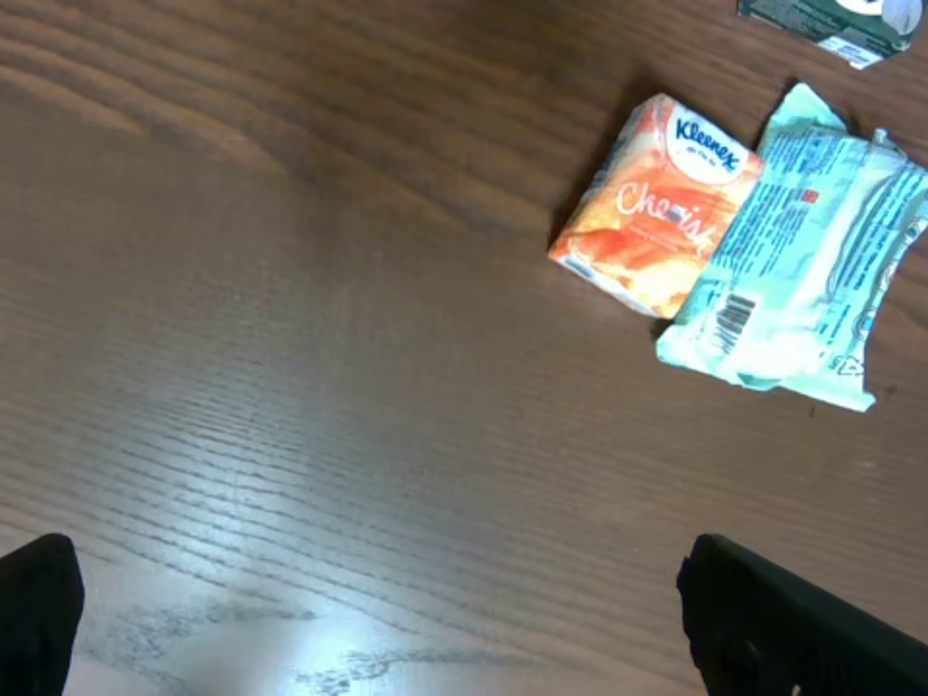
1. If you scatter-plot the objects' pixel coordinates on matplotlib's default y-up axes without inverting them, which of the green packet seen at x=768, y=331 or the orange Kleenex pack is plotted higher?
The green packet.
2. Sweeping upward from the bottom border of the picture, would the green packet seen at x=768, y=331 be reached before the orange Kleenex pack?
Yes.
